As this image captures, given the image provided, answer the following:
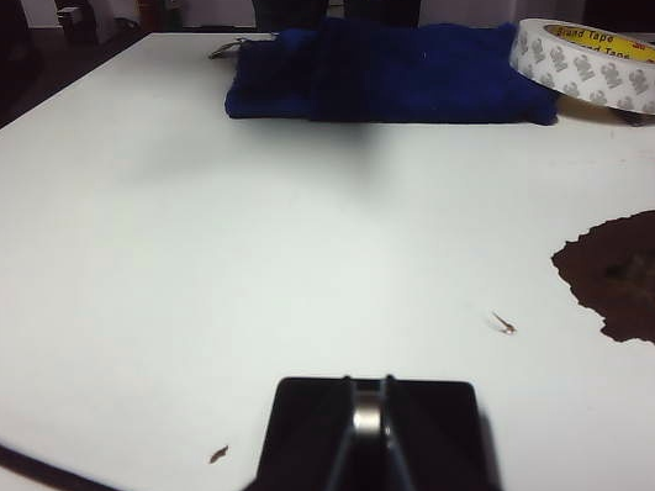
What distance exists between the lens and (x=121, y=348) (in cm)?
19.7

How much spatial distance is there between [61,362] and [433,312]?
0.13m

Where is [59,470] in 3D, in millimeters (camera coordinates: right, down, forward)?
(-70, 59, 152)

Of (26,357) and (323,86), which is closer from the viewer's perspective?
(26,357)

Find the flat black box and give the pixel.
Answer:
(375, 427)

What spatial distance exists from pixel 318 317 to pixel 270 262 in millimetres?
41

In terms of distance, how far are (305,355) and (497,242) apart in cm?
10.3

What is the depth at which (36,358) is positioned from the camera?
196 millimetres

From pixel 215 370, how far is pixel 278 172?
140 millimetres

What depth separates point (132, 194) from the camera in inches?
11.33

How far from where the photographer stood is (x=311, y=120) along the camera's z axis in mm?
355

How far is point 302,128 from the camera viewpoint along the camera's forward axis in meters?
0.35

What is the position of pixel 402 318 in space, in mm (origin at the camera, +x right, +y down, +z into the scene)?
(27, 27, 203)

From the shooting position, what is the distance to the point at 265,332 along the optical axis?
20.0cm

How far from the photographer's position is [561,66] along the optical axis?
0.33 meters

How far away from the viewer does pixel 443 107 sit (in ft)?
1.12

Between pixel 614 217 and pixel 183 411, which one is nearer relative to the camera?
pixel 183 411

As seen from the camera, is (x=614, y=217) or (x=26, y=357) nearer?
(x=26, y=357)
